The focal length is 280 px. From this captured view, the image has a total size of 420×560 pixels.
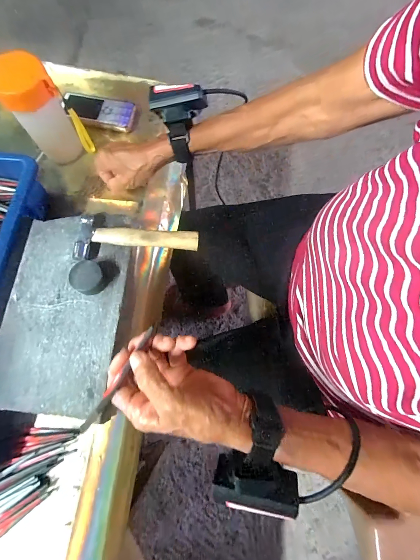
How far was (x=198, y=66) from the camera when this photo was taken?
4.791 ft

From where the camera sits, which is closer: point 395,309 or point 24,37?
point 395,309

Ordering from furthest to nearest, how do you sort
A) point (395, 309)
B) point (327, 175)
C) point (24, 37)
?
point (24, 37) > point (327, 175) > point (395, 309)

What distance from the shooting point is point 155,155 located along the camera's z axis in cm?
37.2

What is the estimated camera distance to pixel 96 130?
0.471 m

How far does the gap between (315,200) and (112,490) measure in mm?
504

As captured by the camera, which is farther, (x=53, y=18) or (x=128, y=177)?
(x=53, y=18)

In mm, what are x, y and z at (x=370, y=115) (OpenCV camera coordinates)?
(159, -163, 274)

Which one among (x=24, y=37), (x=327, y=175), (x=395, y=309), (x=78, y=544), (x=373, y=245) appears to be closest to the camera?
(x=395, y=309)

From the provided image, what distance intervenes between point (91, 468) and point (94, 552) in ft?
0.270

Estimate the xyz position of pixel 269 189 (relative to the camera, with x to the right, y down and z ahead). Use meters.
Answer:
(0.233, -0.351, 1.076)

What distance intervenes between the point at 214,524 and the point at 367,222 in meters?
0.876

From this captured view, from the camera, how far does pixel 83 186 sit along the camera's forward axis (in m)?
0.444

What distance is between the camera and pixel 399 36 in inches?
8.20

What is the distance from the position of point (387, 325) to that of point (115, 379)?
0.735ft

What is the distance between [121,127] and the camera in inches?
18.56

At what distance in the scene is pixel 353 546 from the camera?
70.6 centimetres

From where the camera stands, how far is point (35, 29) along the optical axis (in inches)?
53.49

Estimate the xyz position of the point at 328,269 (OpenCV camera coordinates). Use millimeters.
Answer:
(121, -11, 282)

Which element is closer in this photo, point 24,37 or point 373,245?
point 373,245

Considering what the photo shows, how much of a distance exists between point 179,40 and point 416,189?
5.342 feet

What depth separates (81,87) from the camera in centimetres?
50.5

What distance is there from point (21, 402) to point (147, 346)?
16.7 cm
